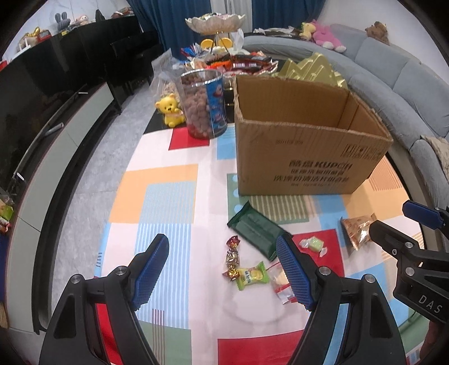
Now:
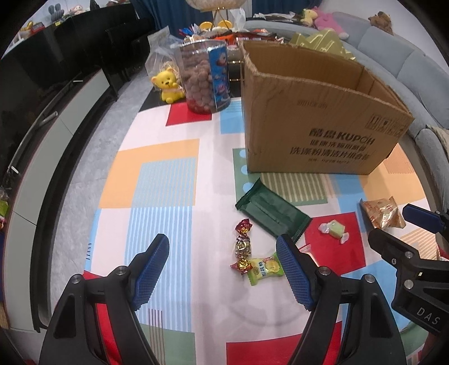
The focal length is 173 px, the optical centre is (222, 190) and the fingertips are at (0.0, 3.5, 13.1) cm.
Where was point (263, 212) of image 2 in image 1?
[250, 230]
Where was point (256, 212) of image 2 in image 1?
[245, 229]
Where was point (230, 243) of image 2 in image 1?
[222, 255]
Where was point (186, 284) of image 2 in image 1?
[185, 288]
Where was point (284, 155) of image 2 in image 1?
[269, 182]
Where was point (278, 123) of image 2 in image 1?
[261, 158]
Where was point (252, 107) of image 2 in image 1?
[239, 146]
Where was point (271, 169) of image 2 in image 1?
[259, 192]
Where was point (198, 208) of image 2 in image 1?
[196, 226]
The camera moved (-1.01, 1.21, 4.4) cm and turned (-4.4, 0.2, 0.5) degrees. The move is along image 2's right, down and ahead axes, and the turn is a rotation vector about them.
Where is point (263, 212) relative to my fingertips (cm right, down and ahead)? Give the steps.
In image 1: (250, 230)
Lens distortion: small
With the camera's turn undone = (250, 230) rotated by (4.4, -0.2, -0.5) degrees = (249, 216)
Disparity in x = 249 - 263 = -14 px
Pixels from centre = 249 - 222 = 27 px
Depth = (focal length · move right - pixels from centre · move ahead) / disparity = (173 · (-1.01) - 27 · 4.4) / (-14) = (-174.73 - 118.8) / (-14) = -293.53 / (-14) = 21.0 cm
Right of the camera ≈ 5.2 cm
Down from the camera ≈ 2.8 cm
Offset = (right, down, depth) - fingertips = (5.2, 2.8, 21.0) - (0.0, 3.5, 13.1) = (5.2, -0.7, 7.9) cm
Is that point where the fingertips would close? no
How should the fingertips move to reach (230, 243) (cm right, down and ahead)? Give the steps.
In image 1: (222, 255)
Lens distortion: small
With the camera's turn undone = (222, 255) rotated by (4.4, -0.2, -0.5) degrees = (222, 240)
Disparity in x = 222 - 230 = -8 px, too small to triangulate
Depth ≈ 20.6 cm
Right of the camera ≈ 1.0 cm
Down from the camera ≈ 6.5 cm
Offset = (right, down, depth) - fingertips = (1.0, 6.5, 20.6) - (0.0, 3.5, 13.1) = (1.0, 3.0, 7.5) cm
Is that point where the fingertips would close? no
